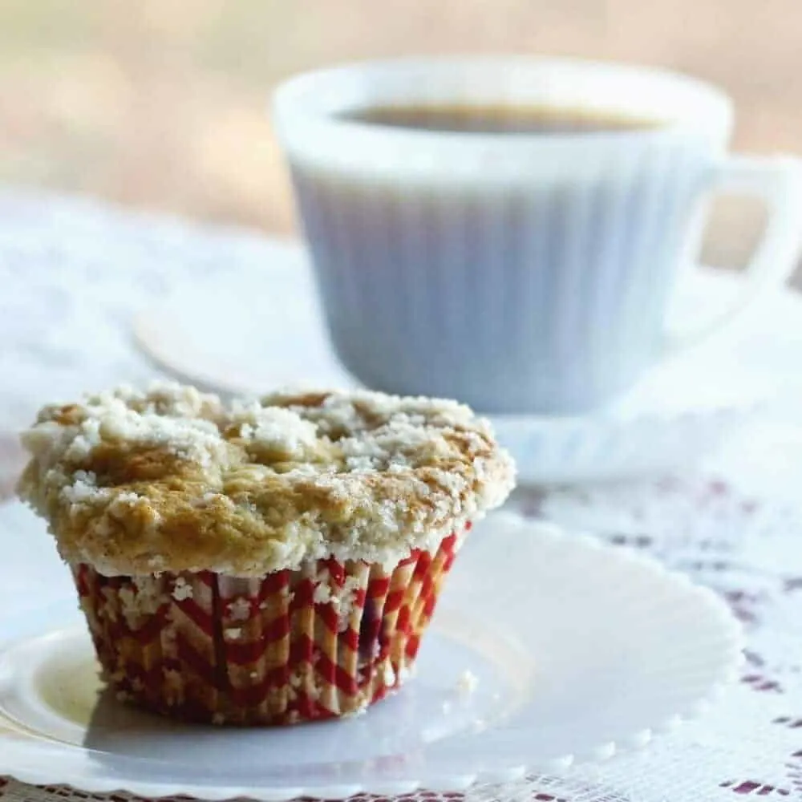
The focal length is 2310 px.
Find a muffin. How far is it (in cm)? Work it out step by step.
Position in the image: (260, 540)
Edge pixels: (59, 544), (508, 492)
Apparent span = sqrt((508 - 59)**2 + (544 - 492)**2) = 452 px
True span ~ 7.0 cm
Distance from the camera = focal length * true span / apparent span = 2310 * 7.0 / 452 = 35.8 cm
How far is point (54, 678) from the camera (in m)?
0.365
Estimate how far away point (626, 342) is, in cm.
46.9
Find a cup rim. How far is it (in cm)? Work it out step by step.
Position in the image: (322, 112)
Edge pixels: (274, 96), (730, 103)
Apparent span = sqrt((730 - 274)**2 + (103 - 96)**2) = 456 px
True span ~ 9.5 cm
Distance from the camera = focal length * true span / apparent span = 2310 * 9.5 / 456 = 48.1 cm
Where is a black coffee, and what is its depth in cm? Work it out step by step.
Position in the image: (499, 119)
Edge pixels: (340, 116), (658, 123)
Apparent span = sqrt((658 - 340)**2 + (123 - 116)**2) = 318 px
True span ~ 6.8 cm
Distance from the camera = focal length * true span / apparent span = 2310 * 6.8 / 318 = 49.4 cm
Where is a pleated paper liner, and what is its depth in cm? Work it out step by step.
Position in the image: (262, 638)
Edge pixels: (95, 648), (426, 625)
Apparent span = sqrt((426 - 95)**2 + (648 - 625)**2) = 332 px
True span ~ 5.1 cm
Distance from the camera = focal length * true span / apparent span = 2310 * 5.1 / 332 = 35.5 cm
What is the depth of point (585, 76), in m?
0.492
